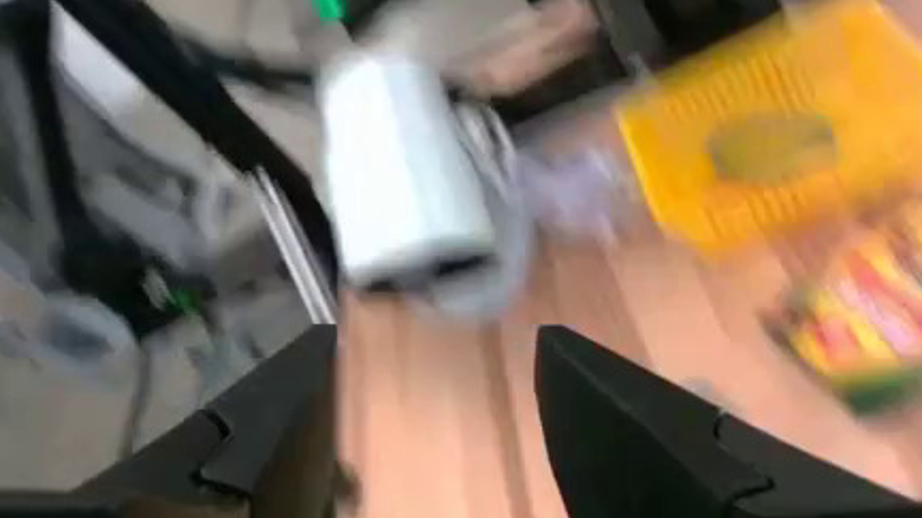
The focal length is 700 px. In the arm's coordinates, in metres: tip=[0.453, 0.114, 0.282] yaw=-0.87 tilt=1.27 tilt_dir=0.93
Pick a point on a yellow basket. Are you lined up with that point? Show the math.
Yellow basket: pixel (790, 122)
Where the gripper would land if lowered vertically: below the picture
Gap right in the picture ≈ 0.116 m
Gap up in the picture ≈ 0.311 m
Picture right, in the arm's axes = (cos(yaw), sin(yaw)) = (cos(-0.87), sin(-0.87)) = (0.645, -0.764)
Picture up, in the arm's axes = (-sin(yaw), cos(yaw)) = (0.764, 0.645)
Move = gap right × picture right + gap up × picture up = 0.116 × (0.645, -0.764) + 0.311 × (0.764, 0.645) = (0.312, 0.112) m
Goal = tip + move = (0.453, 0.114) + (0.312, 0.112) = (0.765, 0.226) m
Distance to move = √(0.312² + 0.112²) = 0.331 m
Lined up (within 0.02 m)? 0.331 ≥ 0.02, so no
